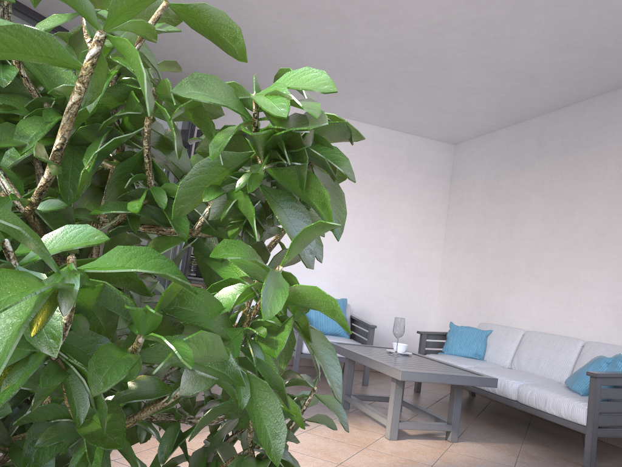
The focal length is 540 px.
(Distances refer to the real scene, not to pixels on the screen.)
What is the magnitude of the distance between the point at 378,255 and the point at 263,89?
2319 millimetres

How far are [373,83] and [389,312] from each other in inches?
107

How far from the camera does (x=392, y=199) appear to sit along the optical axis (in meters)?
6.51

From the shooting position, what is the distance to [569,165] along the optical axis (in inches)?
196

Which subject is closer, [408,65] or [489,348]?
[408,65]

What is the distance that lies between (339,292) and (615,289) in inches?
112

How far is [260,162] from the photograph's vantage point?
0.31 m

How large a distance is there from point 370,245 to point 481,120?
1.87m

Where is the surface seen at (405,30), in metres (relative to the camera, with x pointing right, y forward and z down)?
(0.71, 4.07, -1.53)

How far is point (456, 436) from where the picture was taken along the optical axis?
142 inches

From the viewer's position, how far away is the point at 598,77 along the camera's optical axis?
4428 mm

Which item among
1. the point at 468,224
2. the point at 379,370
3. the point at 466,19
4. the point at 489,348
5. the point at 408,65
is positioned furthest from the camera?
the point at 468,224

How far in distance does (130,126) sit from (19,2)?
504cm

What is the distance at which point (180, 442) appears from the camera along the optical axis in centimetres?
42

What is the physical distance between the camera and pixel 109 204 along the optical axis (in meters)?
0.34

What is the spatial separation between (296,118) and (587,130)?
5267mm

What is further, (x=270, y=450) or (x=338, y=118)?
(x=338, y=118)

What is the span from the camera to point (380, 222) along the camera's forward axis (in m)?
6.44

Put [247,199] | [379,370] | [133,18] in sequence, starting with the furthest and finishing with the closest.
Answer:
[379,370] > [133,18] > [247,199]

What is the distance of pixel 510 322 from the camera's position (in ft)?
17.7

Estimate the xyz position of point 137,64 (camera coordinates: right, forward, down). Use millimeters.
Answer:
(-78, 241, -75)

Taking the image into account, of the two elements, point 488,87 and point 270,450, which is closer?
point 270,450

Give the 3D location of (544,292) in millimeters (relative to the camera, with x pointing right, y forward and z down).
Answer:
(2179, 5025, 547)
